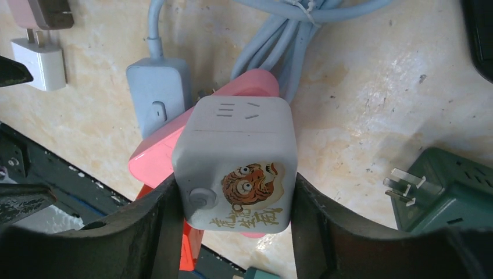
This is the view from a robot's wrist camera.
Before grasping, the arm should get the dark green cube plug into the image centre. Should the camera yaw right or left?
right
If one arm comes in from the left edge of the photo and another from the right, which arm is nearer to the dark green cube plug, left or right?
right
